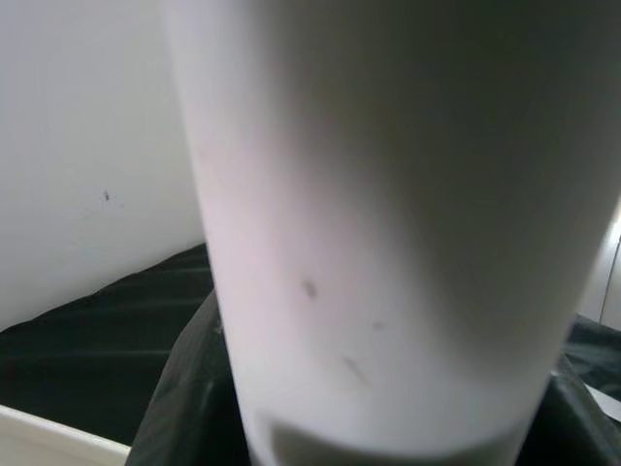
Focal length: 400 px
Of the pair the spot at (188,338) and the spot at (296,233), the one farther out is the spot at (188,338).
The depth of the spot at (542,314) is 6 centimeters.
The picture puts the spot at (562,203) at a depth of 5 centimeters.
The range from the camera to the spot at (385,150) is 4 centimeters.
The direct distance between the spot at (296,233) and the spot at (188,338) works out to 3 centimeters.
